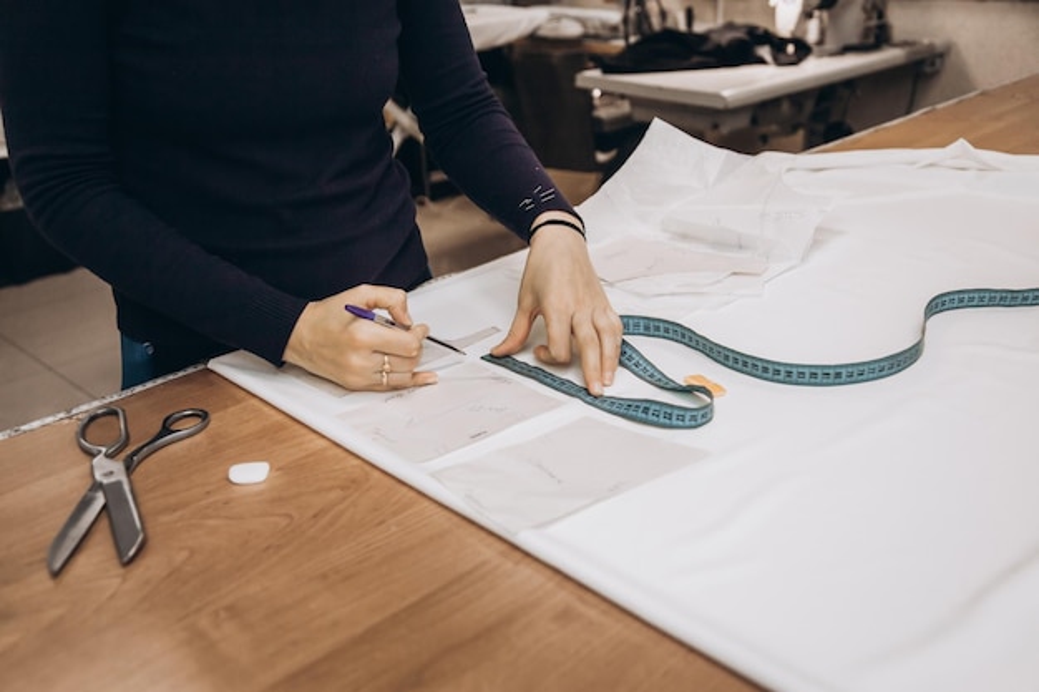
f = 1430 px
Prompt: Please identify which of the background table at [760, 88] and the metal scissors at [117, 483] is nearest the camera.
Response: the metal scissors

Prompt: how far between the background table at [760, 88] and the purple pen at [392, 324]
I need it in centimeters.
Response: 185.2 centimeters

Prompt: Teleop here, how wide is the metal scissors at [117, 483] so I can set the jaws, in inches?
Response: 3.8 inches

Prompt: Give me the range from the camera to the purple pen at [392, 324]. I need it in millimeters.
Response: 1486 millimeters

